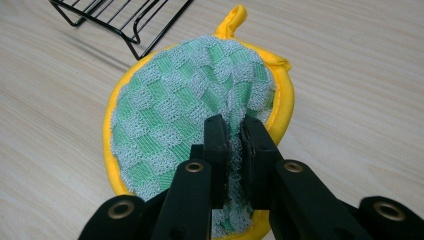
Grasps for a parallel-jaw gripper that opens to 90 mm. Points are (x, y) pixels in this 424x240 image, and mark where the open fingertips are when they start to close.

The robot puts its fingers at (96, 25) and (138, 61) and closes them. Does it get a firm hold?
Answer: Yes

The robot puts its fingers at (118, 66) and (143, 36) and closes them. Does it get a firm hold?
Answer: Yes

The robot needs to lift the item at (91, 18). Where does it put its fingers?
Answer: [[111, 55], [131, 35]]

